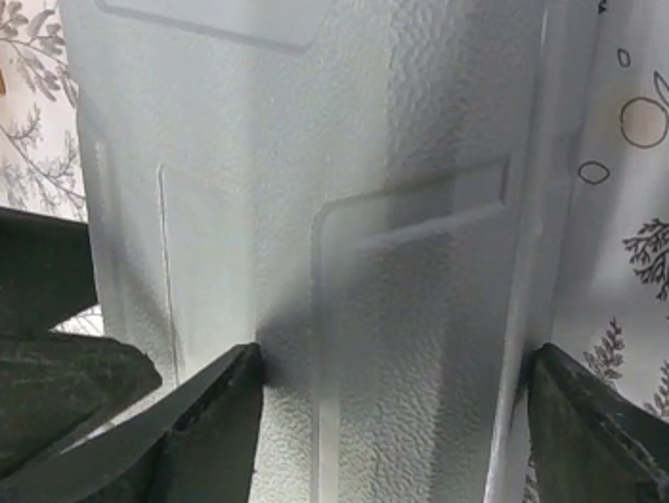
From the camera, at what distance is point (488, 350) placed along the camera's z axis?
0.124 metres

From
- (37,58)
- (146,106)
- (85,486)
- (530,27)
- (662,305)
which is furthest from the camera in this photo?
(37,58)

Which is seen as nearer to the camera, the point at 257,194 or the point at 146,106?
the point at 257,194

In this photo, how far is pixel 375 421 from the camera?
13.0 cm

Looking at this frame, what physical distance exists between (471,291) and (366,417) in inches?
1.22

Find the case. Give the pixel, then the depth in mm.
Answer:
(354, 90), 111 mm

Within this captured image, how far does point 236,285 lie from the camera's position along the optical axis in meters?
0.150

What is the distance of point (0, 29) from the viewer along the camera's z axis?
32.4 cm

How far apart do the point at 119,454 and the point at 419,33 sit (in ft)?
0.218

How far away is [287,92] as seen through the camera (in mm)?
122

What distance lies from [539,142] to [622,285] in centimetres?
4.1

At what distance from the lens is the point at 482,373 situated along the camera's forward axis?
0.126 m

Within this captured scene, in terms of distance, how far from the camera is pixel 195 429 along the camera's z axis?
102mm

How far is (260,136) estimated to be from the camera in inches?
5.13

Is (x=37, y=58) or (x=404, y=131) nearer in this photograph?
(x=404, y=131)

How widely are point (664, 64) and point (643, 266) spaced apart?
37 millimetres

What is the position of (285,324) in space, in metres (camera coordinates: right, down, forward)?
(-0.009, 0.014, 0.140)

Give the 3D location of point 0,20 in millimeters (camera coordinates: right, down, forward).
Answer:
(-137, -95, 321)
